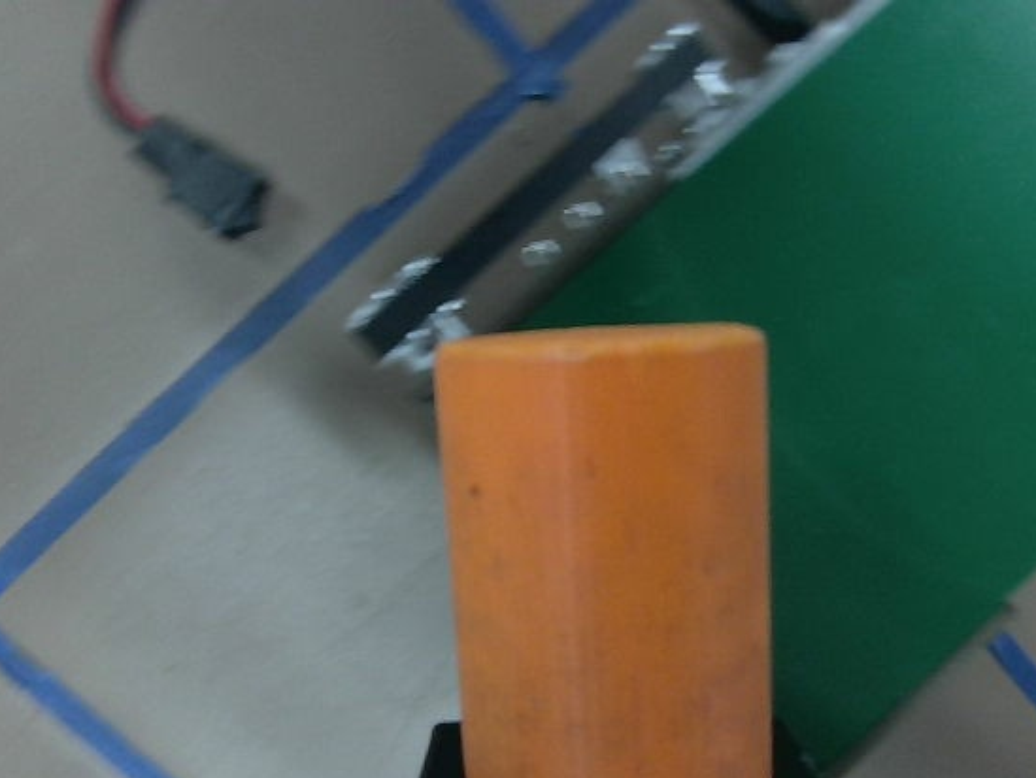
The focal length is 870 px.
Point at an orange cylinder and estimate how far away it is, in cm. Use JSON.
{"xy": [606, 461], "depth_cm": 10.7}
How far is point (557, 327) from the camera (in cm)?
21.4
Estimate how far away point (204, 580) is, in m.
0.281
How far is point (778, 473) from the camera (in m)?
0.225
